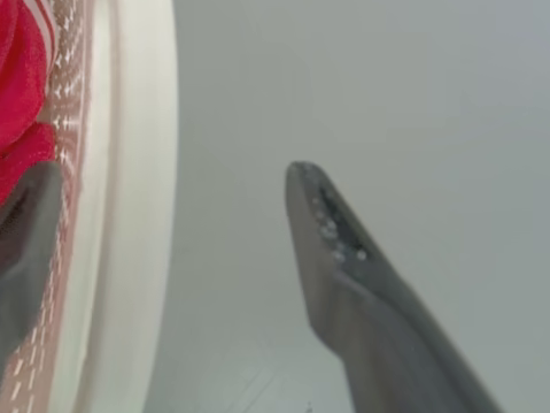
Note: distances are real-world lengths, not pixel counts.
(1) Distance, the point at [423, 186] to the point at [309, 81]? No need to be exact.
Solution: Estimated: 8 cm.
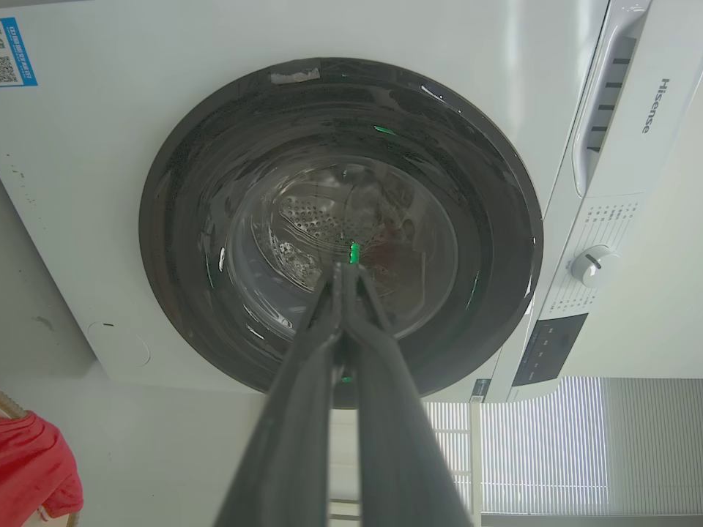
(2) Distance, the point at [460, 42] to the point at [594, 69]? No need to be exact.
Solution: Estimated: 13 cm.
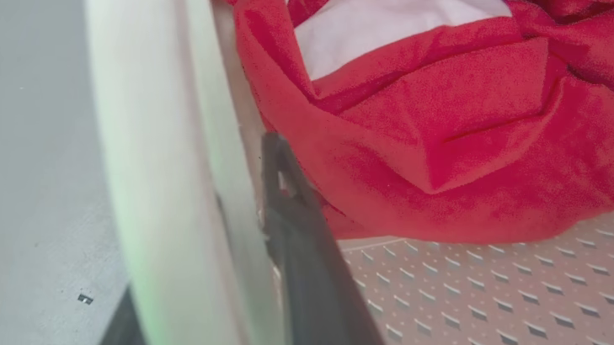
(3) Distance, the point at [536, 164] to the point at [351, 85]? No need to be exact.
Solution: Estimated: 11 cm.
